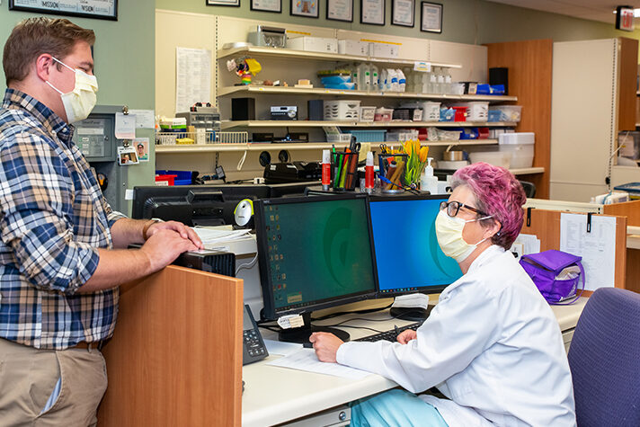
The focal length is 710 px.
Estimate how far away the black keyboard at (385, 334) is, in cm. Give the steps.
Edge pixels: (360, 341), (422, 321)
Physical size across the view ≈ 20.2 cm
Apparent size = √((422 - 360)² + (341 - 321)²) = 65 px
Distance = focal length × physical size / apparent size = 710 × 20.2 / 65 = 220.6 cm
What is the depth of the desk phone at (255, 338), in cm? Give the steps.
Edge pixels: (247, 304), (246, 365)
Physical size across the view ≈ 17.1 cm
Apparent size = √((247 - 246)² + (365 - 304)²) = 61 px
Distance = focal length × physical size / apparent size = 710 × 17.1 / 61 = 199.0 cm
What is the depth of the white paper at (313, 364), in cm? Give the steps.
Edge pixels: (276, 359), (372, 374)
Physical size across the view ≈ 26.3 cm
Apparent size = √((372 - 276)² + (374 - 359)²) = 97 px
Distance = focal length × physical size / apparent size = 710 × 26.3 / 97 = 192.5 cm
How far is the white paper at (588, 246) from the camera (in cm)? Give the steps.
Edge pixels: (588, 214), (588, 290)
Physical size across the view ≈ 30.2 cm
Apparent size = 290 - 214 = 76 px
Distance = focal length × physical size / apparent size = 710 × 30.2 / 76 = 282.1 cm
